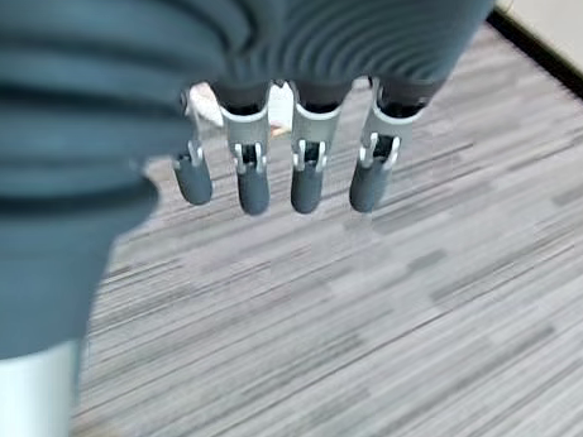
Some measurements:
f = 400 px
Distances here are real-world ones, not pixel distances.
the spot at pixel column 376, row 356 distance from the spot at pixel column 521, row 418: 0.22 meters
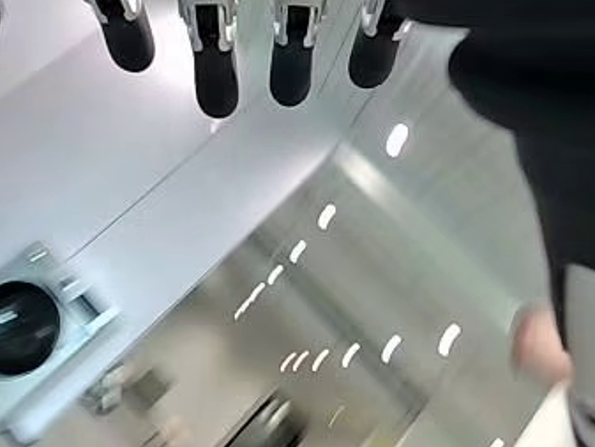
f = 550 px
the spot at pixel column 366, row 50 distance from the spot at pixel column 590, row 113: 0.08 meters
